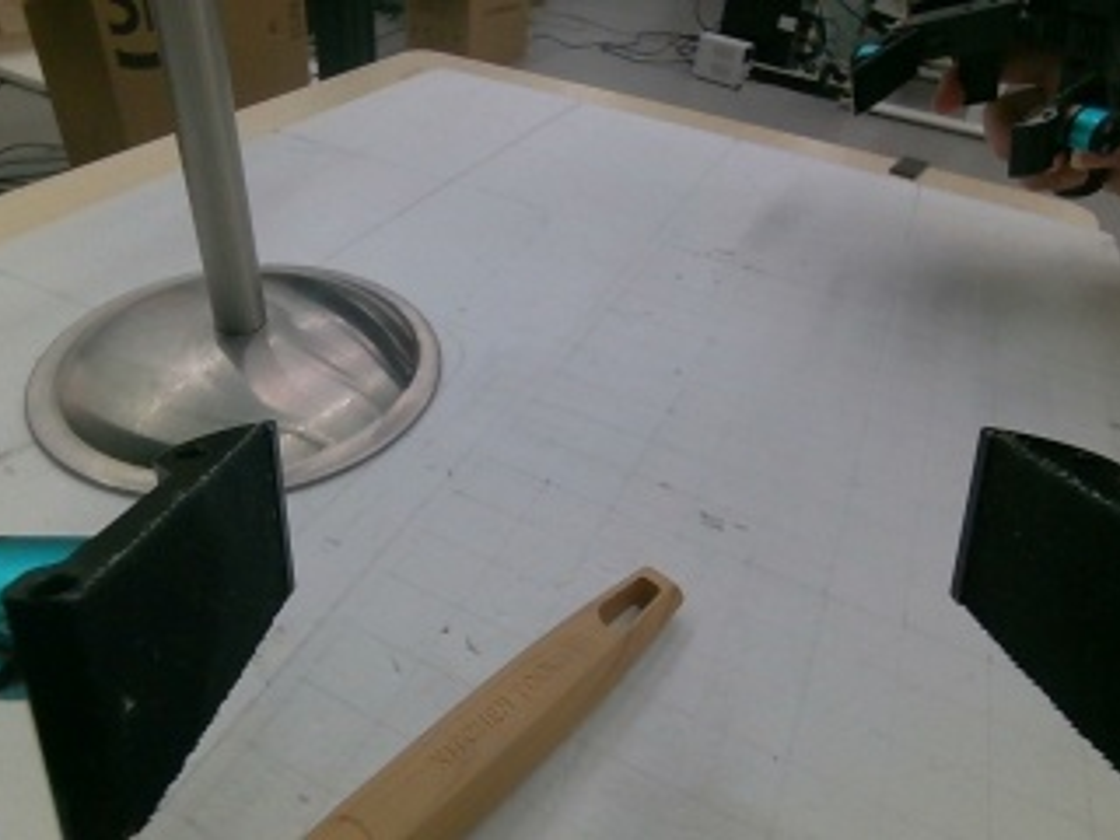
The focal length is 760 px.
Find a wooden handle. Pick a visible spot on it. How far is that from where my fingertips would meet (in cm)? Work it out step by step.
Where the fingertips would meet: pixel (611, 470), depth ≈ 11.4 cm
Wooden handle: pixel (449, 778), depth ≈ 16.0 cm
Forward = object depth - fingertip depth = 16.0 - 11.4 = 4.6 cm
Right of the fingertips ≈ -3.0 cm
Down from the fingertips ≈ 6.8 cm
Straight-line distance = sqrt(forward^2 + right^2 + down^2) = sqrt(4.6^2 + (-3.0)^2 + 6.8^2) = 8.7 cm
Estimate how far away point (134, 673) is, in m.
0.066
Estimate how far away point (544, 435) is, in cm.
27.7
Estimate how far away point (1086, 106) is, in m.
0.287
